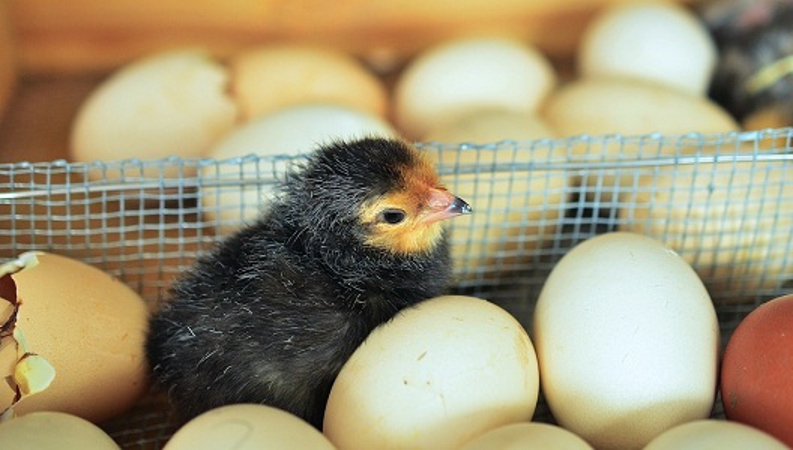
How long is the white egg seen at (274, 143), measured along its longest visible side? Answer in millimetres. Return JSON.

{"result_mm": 50}

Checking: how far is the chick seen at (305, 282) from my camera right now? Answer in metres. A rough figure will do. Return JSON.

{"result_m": 0.35}

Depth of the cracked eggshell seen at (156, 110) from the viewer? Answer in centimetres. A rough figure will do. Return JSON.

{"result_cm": 45}

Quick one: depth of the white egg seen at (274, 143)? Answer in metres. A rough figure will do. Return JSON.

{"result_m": 0.41}

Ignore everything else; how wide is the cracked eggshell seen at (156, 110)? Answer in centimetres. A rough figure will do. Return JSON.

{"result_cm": 5}

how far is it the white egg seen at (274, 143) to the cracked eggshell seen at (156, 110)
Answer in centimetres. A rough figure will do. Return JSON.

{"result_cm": 5}

